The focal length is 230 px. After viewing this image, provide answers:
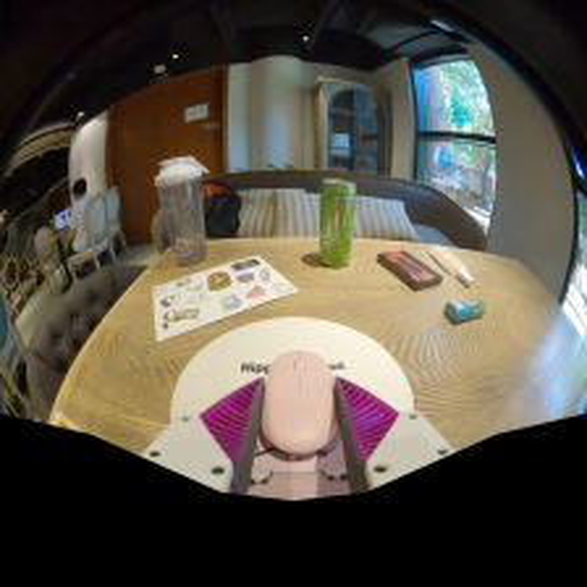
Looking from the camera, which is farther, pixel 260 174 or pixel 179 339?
pixel 260 174

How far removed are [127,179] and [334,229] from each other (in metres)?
3.341

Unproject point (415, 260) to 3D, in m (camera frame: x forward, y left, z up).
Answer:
(0.399, -0.236, 0.063)

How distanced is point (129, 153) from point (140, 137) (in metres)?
0.263

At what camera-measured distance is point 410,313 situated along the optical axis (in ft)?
0.967

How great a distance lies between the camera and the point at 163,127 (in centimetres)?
197.5

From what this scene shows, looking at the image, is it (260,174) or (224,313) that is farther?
(260,174)

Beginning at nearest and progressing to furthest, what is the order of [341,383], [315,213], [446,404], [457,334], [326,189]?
[341,383] < [446,404] < [457,334] < [326,189] < [315,213]

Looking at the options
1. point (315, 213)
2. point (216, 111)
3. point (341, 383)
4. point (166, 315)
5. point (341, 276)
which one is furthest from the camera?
point (216, 111)

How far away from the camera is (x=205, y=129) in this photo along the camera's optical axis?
214.2 centimetres

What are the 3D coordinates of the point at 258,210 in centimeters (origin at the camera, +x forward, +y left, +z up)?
(120.0, 19.7, 45.2)

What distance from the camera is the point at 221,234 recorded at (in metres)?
1.094

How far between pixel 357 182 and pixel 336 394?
1396 mm

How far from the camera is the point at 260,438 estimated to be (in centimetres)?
15.5

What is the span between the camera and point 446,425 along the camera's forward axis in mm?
150

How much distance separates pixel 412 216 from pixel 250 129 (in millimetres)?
2117

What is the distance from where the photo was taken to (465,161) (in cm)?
121.1

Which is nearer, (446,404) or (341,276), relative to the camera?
(446,404)

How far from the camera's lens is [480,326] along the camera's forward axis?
0.258m

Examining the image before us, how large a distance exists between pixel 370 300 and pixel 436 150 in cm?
220.4

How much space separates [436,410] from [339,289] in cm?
22.6

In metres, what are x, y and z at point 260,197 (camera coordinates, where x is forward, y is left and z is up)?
(1.245, 0.192, 0.552)

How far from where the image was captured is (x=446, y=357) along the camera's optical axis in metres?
0.221
